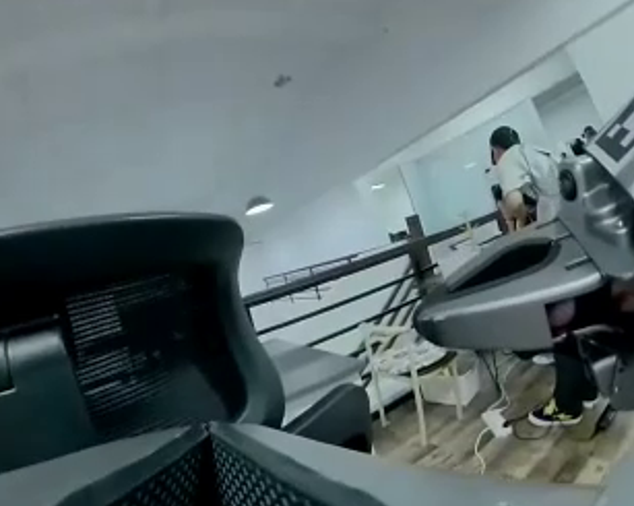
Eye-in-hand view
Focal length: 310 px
(1) Report the point-to-point distance between the spot at pixel (x=457, y=319) and the spot at pixel (x=32, y=23).
A) 2.98 m B) 1.54 m C) 11.16 m D) 5.77 m
Solution: A
(2) I need the actual distance from the spot at pixel (x=228, y=234) to the spot at pixel (x=67, y=32), not the on-screen one.
A) 1.74 m B) 2.91 m C) 1.04 m D) 4.87 m
Solution: B
(3) What is the distance between the spot at pixel (x=110, y=46) and the spot at pixel (x=504, y=300), measured point to point?
A) 25.78 m B) 6.27 m C) 3.09 m D) 12.72 m
Solution: C
(4) How far off is the spot at pixel (x=168, y=5) from whoever took this picture?
A) 4.02 m B) 1.96 m C) 16.92 m D) 8.25 m
Solution: B
(5) Need to know the nearer one: the spot at pixel (x=504, y=300) or the spot at pixel (x=67, y=32).
A) the spot at pixel (x=504, y=300) B) the spot at pixel (x=67, y=32)
Solution: A
